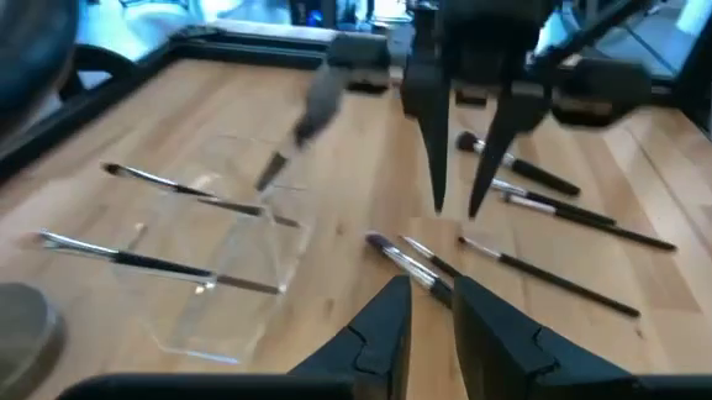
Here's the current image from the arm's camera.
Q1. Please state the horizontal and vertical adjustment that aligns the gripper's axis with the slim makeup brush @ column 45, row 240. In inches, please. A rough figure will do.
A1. left: 11, down: 2

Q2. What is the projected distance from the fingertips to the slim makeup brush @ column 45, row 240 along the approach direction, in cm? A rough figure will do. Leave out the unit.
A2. 18

